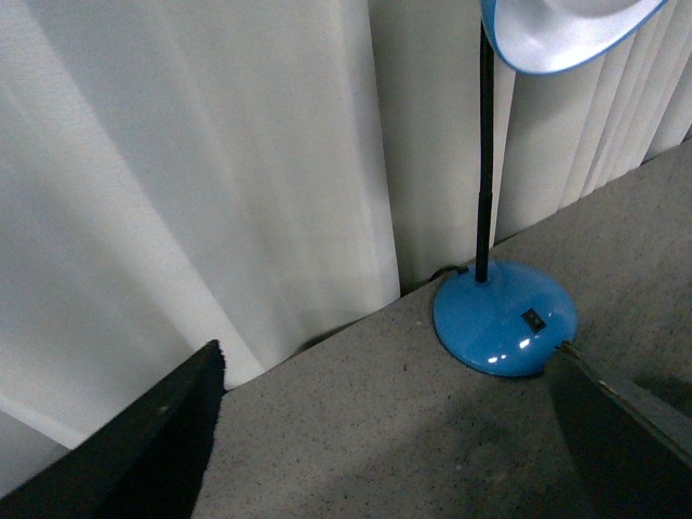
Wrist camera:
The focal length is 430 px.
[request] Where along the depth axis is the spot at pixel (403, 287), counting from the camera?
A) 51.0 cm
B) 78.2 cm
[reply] A) 51.0 cm
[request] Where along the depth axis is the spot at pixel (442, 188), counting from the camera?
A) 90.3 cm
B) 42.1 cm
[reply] B) 42.1 cm
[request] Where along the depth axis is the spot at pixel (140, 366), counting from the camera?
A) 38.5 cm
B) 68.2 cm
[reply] A) 38.5 cm
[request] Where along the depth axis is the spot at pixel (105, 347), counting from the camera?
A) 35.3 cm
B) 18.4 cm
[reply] A) 35.3 cm
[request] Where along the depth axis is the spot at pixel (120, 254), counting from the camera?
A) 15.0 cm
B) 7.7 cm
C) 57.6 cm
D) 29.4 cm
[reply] D) 29.4 cm
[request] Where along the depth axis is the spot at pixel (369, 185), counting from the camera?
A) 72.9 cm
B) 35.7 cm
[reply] B) 35.7 cm
